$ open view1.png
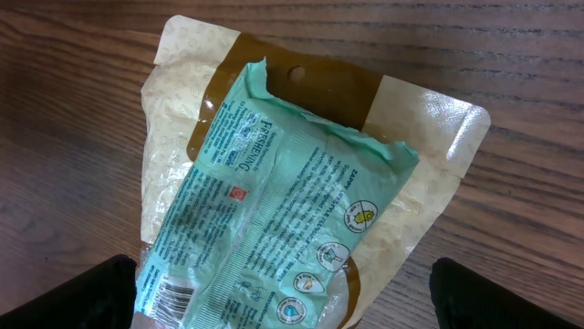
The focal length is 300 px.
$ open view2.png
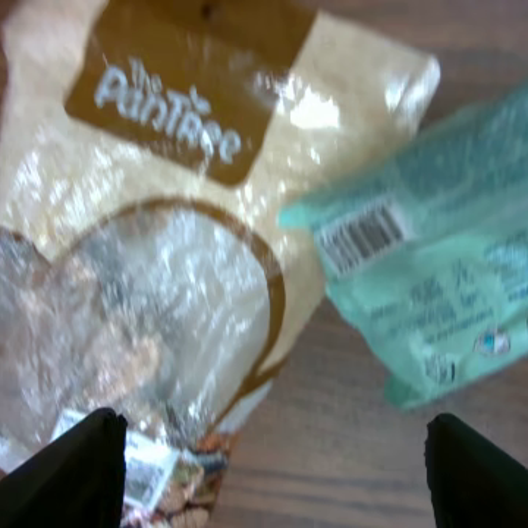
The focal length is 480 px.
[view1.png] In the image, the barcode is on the left.
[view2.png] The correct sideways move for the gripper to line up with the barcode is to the right.
